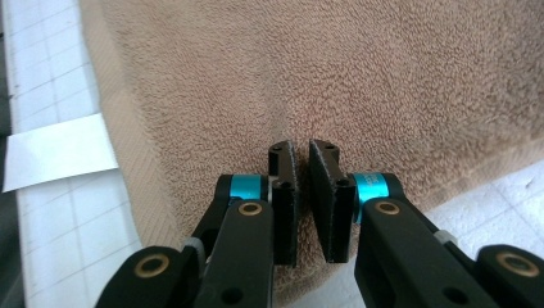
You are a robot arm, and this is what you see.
> How far is the towel seen at 321,71 from me, looking through this camera? Use cm.
About 13.6cm.
> distance camera pixel 347,241
Use cm.
About 7.9cm.
> Using depth, how far is pixel 139,235 from the towel seen at 321,71? Use cm.
About 10.6cm.
> Camera-to-pixel 457,14 range? Use cm.
About 12.7cm.
